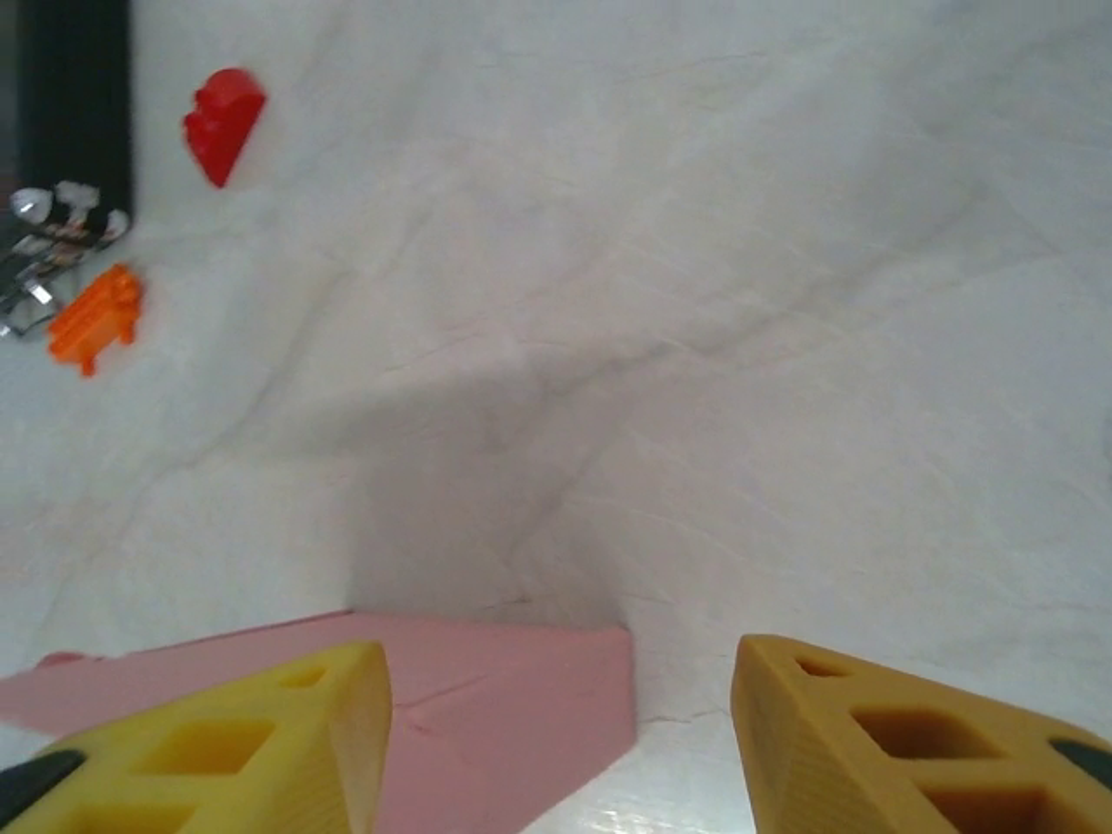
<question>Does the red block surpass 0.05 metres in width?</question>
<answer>no</answer>
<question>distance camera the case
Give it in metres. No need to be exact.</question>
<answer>approximately 0.45 metres</answer>
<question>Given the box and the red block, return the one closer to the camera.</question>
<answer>the box</answer>
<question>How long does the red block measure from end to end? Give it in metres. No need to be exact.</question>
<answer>approximately 0.06 metres</answer>
